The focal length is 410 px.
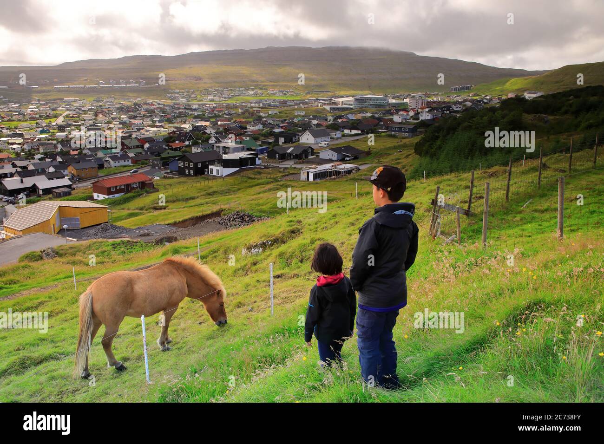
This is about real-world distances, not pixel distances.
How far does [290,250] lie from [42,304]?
9204 millimetres

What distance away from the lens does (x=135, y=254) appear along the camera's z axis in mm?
26531

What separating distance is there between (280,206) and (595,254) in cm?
3099

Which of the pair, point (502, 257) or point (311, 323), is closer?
point (311, 323)

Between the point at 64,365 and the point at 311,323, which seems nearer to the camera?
the point at 311,323

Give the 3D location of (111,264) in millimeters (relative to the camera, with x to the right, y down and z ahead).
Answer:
(-10931, 2463, 23250)

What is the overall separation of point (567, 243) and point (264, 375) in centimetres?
711

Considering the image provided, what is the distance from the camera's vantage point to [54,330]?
10781mm

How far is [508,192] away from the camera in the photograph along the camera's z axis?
1578 centimetres

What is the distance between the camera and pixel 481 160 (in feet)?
113

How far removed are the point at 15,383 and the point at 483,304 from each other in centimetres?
787

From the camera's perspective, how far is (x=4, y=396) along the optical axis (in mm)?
6723

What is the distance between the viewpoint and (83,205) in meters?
42.7

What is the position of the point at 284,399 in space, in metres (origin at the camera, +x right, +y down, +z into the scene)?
(-0.17, 1.69, 3.86)

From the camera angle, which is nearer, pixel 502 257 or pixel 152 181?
pixel 502 257

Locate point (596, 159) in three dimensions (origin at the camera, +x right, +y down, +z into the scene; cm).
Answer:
(1535, -328, 2112)

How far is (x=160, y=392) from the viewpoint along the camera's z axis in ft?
18.1

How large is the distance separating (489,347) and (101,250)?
28647mm

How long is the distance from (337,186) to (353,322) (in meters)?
43.9

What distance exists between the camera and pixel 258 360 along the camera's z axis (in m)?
6.02

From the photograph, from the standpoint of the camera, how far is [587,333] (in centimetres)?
403
